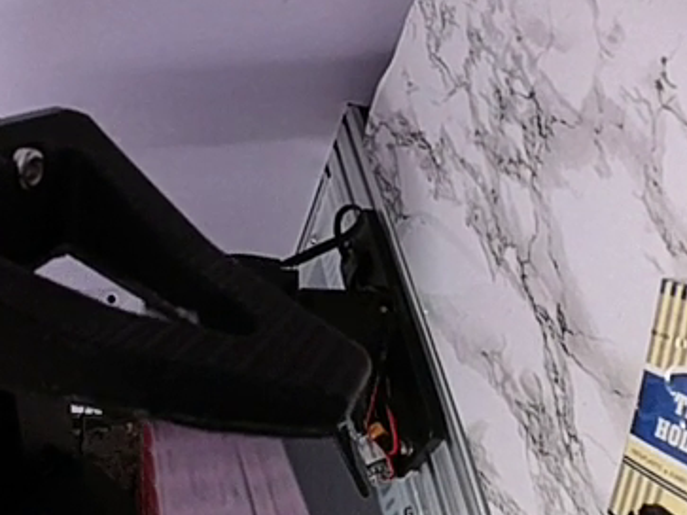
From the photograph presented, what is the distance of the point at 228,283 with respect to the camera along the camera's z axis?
3.62 inches

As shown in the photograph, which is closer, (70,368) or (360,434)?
(70,368)

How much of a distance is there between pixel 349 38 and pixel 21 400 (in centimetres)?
46.6

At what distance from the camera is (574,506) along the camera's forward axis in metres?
0.263

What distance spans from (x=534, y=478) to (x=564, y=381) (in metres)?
0.052

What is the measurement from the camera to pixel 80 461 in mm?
152

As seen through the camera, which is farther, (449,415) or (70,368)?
(449,415)

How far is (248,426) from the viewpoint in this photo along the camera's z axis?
0.074 metres

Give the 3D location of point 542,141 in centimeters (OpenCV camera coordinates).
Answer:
(9.8, -5.7, 30.7)

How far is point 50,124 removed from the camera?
0.344 feet

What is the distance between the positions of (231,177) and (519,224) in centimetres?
36.6

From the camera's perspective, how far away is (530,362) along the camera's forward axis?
0.306 metres

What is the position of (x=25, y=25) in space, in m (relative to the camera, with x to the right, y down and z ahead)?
(-0.254, -0.182, 0.454)

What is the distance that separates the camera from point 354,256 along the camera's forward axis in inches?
19.88

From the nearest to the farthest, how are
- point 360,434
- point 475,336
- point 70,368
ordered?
1. point 70,368
2. point 475,336
3. point 360,434

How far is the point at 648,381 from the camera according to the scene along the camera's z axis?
0.207 metres

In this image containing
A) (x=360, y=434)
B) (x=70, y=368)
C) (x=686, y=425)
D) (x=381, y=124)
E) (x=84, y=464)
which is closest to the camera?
(x=70, y=368)

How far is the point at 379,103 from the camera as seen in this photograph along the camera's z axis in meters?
0.511

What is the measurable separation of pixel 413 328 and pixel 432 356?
2.9 cm

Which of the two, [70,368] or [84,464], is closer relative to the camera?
[70,368]

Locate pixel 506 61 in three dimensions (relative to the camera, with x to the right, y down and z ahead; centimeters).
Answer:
(9.0, -10.7, 34.0)

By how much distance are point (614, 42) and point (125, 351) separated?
0.839 ft

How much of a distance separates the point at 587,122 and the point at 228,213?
1.468 feet
